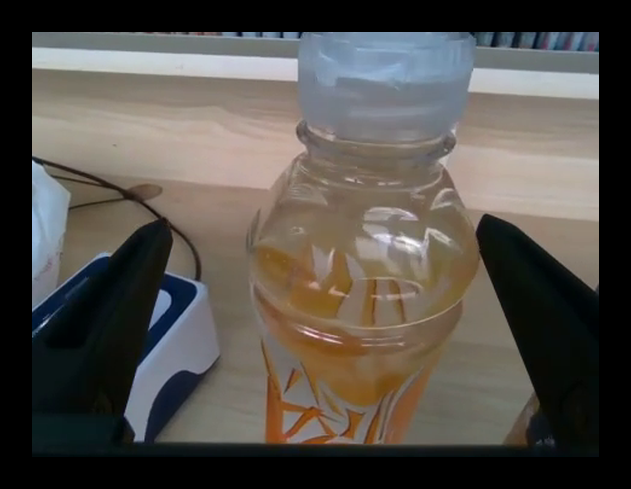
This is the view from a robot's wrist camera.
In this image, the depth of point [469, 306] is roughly 340 mm.
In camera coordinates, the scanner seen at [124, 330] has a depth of 83 mm.
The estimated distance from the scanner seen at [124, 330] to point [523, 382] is 281 mm.
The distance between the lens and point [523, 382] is 280 mm.
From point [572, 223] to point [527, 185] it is 72 mm.
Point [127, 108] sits 472 mm from the camera.
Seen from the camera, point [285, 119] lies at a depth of 445 mm.
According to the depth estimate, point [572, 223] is 485 mm from the camera.
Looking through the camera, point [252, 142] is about 470 mm away.
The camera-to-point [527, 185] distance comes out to 480 mm.
